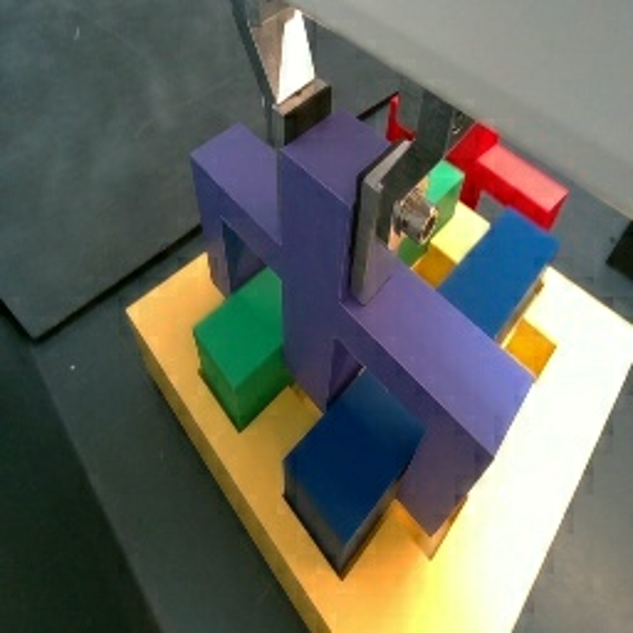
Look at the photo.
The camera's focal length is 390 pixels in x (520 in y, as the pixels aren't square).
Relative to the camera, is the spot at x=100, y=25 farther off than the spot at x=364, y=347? yes
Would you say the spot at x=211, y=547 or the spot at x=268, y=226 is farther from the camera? the spot at x=211, y=547
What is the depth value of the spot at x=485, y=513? about 0.182 metres
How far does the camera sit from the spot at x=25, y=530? about 0.157 metres
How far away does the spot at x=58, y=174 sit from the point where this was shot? about 0.291 metres
